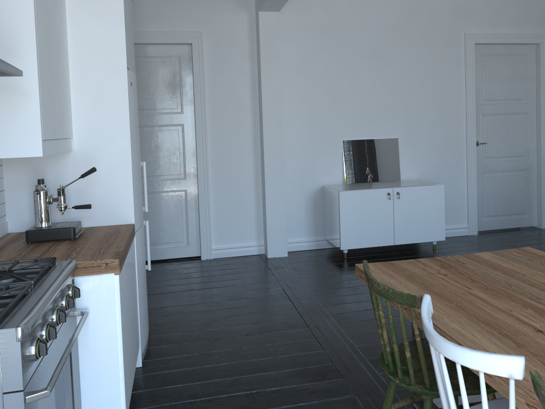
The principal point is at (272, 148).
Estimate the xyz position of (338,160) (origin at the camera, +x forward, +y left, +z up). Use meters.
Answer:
(5.43, -0.76, -0.13)

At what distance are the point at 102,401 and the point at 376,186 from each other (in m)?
7.69

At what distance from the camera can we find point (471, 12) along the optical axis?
5.70 meters

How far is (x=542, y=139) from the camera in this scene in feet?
19.5

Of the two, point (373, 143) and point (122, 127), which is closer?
point (122, 127)

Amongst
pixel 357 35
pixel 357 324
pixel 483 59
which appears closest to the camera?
pixel 357 324

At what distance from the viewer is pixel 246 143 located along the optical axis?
205 inches

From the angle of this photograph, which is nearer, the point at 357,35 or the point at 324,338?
the point at 324,338

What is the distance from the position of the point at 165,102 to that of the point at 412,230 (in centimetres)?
300

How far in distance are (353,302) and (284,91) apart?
246 cm

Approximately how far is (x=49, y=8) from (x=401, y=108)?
13.7 ft

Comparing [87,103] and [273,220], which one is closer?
[87,103]

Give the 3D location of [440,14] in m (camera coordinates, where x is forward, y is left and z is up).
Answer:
(5.62, -2.02, 1.61)

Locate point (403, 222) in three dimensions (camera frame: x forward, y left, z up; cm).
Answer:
(501, -140, -79)

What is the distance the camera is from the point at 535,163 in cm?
602

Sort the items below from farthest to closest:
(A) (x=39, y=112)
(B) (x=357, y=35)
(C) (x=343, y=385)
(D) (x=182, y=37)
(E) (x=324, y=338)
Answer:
(B) (x=357, y=35), (D) (x=182, y=37), (E) (x=324, y=338), (C) (x=343, y=385), (A) (x=39, y=112)

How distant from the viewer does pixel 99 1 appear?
2718mm

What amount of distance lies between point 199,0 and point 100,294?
3742 mm

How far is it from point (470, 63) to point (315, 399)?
456 centimetres

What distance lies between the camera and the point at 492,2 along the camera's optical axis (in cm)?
575

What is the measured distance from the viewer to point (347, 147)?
5.43 m

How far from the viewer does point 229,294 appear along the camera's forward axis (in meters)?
4.04

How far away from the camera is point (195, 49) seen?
502 cm
